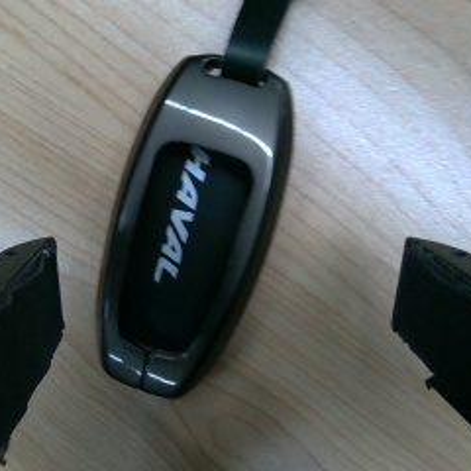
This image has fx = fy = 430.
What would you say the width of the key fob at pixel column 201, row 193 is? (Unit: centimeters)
Close to 4 cm.
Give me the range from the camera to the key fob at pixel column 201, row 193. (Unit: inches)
Roughly 4 in from the viewpoint.
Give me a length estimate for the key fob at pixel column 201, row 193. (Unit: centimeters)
Around 8 cm long.
